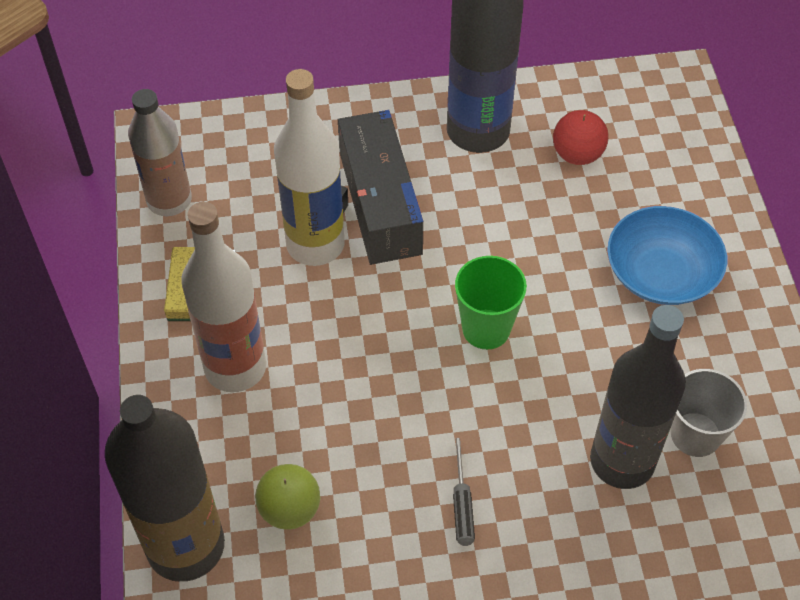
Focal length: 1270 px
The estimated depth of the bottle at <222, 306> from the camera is 1.4m.
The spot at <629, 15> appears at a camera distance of 3.0m.
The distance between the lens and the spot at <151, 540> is 1.3m.
